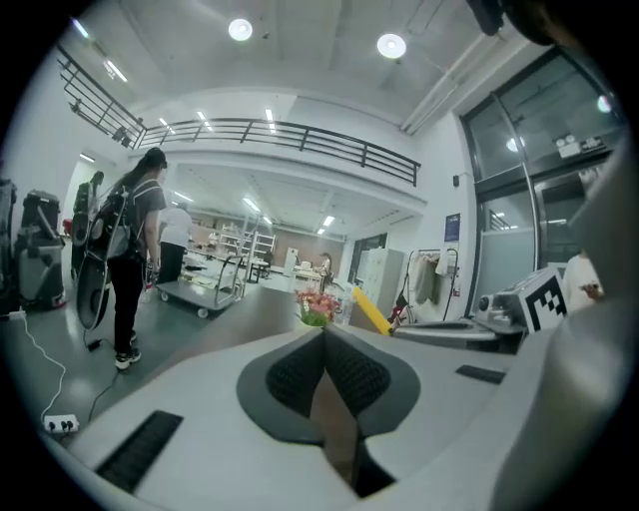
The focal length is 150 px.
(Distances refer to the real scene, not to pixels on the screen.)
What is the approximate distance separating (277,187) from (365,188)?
231.3cm

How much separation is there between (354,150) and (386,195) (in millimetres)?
1253

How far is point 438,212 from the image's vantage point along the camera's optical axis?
7.865ft

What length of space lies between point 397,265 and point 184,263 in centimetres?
462.3

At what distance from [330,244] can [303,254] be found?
1.170 meters

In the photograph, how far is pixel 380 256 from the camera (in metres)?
3.600

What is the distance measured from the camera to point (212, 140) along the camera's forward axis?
8.243 ft

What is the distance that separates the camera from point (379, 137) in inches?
119.44

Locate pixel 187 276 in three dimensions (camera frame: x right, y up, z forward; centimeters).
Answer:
(-301.1, -53.0, 270.6)

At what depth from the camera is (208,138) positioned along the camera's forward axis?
8.066 feet

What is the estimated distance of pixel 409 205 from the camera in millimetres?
2791

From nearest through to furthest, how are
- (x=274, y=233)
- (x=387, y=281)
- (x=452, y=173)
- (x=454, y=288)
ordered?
(x=454, y=288), (x=452, y=173), (x=387, y=281), (x=274, y=233)

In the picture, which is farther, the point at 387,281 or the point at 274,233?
the point at 274,233

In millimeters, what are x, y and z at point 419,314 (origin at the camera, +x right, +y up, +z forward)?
(1735, -1094, 2302)

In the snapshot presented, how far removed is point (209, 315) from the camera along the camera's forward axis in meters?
1.712

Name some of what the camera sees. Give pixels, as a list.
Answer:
- knife (370, 310)

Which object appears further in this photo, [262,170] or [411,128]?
[411,128]

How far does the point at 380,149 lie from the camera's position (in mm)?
2920
